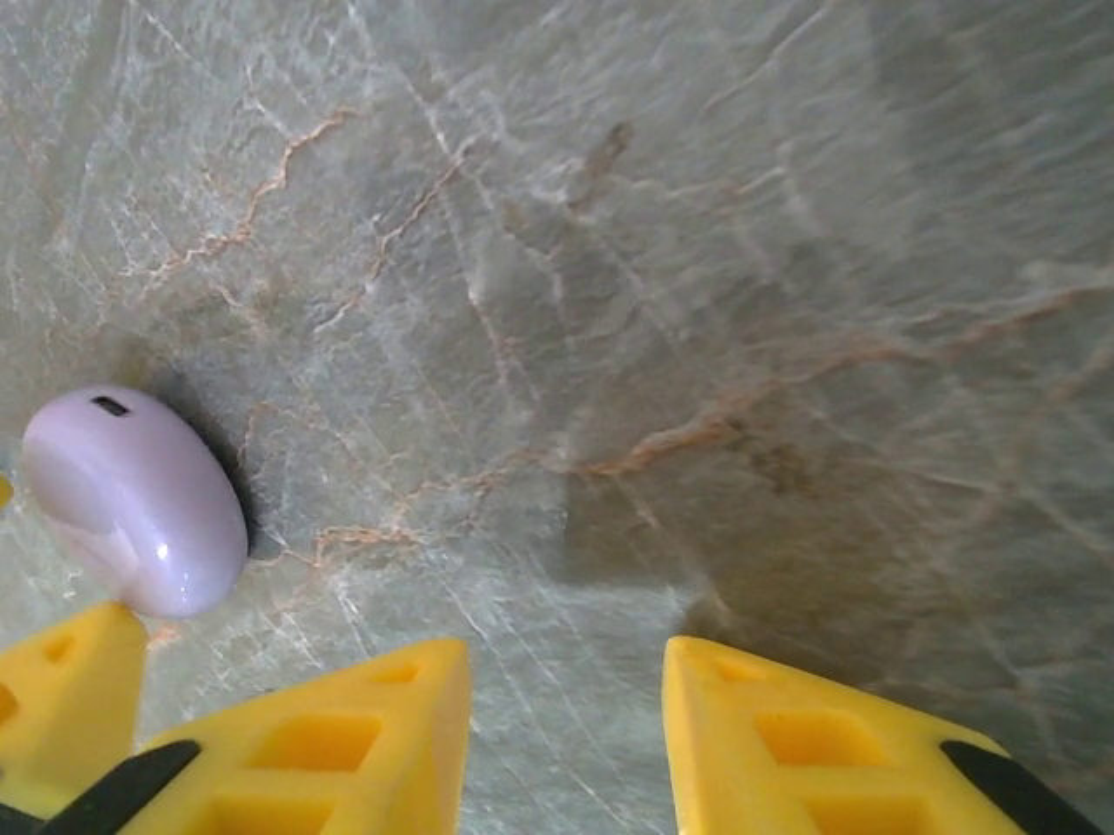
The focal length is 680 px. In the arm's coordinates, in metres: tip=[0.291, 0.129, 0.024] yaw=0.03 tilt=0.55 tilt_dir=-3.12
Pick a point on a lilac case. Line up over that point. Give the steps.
Lilac case: at (133, 494)
Where the gripper would land: (596, 629)
Gap right in the picture ≈ -0.081 m
Gap up in the picture ≈ 0.008 m
Picture right, in the arm's axes = (cos(yaw), sin(yaw)) = (cos(0.03), sin(0.03)) = (1.000, 0.030)
Picture up, in the arm's axes = (-sin(yaw), cos(yaw)) = (-0.030, 1.000)
Move = gap right · picture right + gap up · picture up = -0.081 · (1.000, 0.030) + 0.008 · (-0.030, 1.000) = (-0.081, 0.006) m
Target = tip + move = (0.291, 0.129) + (-0.081, 0.006) = (0.210, 0.135) m
Length of the move = √((-0.081)² + 0.006²) = 0.081 m
Lined up already (within 0.02 m)? 0.081 ≥ 0.02, so no
